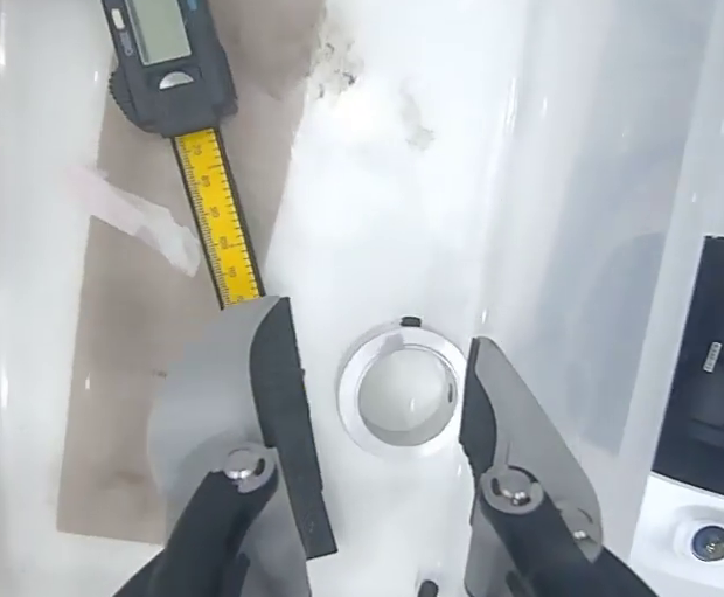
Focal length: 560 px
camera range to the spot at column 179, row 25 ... 17.0 cm
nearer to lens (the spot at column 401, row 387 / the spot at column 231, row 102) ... the spot at column 231, row 102
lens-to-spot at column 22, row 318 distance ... 19.3 cm
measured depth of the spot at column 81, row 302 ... 19.4 cm
